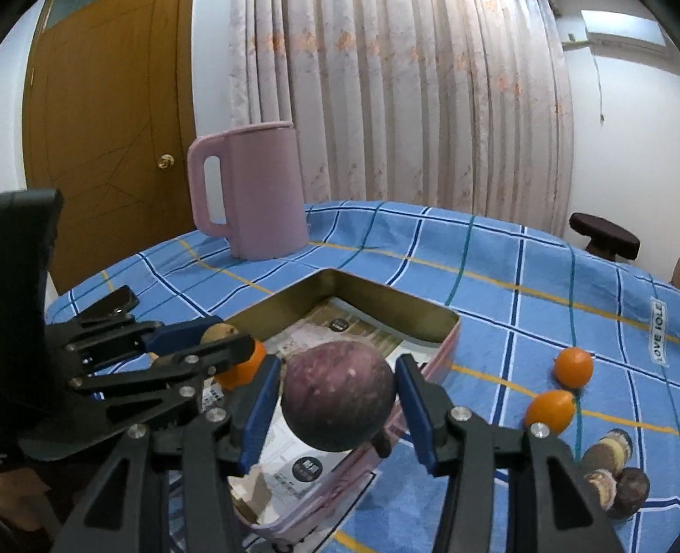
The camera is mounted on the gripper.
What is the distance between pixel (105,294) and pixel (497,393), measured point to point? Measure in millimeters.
It's about 528 mm.
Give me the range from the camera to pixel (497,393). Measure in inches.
Looks like 6.9 in.
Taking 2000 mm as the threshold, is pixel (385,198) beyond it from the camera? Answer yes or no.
no
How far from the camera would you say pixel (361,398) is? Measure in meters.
Roughly 0.092 m from the viewpoint.
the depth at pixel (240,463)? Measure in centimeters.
Its depth is about 5.7 cm.
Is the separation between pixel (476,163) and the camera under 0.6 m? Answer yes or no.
no
